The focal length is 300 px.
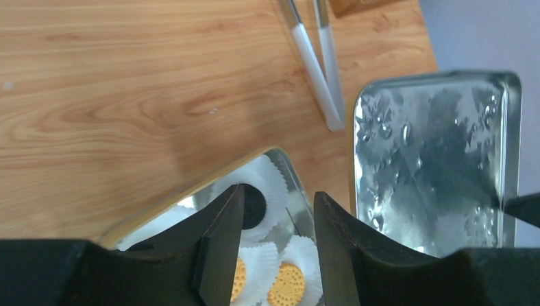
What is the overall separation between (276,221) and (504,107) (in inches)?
9.34

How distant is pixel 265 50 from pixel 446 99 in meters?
0.223

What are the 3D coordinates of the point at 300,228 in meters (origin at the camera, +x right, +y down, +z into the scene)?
(0.036, 0.087, 0.341)

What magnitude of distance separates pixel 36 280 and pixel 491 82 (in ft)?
0.955

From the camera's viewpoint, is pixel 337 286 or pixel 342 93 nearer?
pixel 337 286

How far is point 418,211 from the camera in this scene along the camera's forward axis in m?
0.218

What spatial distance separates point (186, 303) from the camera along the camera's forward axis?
0.208ft

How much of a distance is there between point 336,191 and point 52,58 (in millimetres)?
337

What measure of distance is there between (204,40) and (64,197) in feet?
0.663

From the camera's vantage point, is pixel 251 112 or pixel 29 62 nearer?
pixel 29 62

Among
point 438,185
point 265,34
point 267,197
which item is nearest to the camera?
point 438,185

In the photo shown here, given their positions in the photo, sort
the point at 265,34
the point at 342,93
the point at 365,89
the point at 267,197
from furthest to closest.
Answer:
the point at 342,93 > the point at 265,34 > the point at 267,197 > the point at 365,89

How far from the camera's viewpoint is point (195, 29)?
319 millimetres

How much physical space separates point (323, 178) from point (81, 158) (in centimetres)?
27.1

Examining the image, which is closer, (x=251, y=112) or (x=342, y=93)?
(x=251, y=112)

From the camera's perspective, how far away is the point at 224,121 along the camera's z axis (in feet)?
1.062

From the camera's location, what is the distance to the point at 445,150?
0.222 m

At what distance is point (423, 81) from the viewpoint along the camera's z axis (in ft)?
0.649

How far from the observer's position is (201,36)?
0.322m

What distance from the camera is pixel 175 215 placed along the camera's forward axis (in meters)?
0.278

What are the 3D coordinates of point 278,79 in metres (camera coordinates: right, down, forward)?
(0.011, -0.091, 0.372)

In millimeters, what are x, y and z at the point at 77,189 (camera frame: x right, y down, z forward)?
(-156, 29, 243)

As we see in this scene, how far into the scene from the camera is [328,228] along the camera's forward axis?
103 mm
